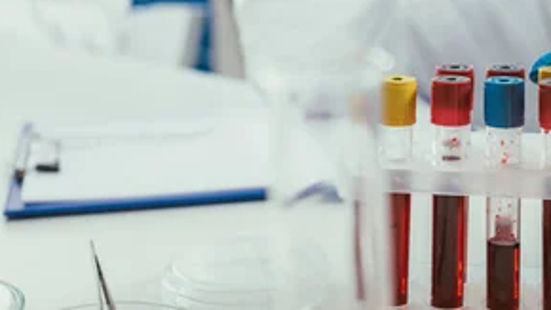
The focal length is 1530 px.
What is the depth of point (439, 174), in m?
0.886
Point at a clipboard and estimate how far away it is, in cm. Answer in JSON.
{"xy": [137, 170], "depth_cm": 119.0}
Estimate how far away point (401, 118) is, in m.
0.905
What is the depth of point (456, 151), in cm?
90.5
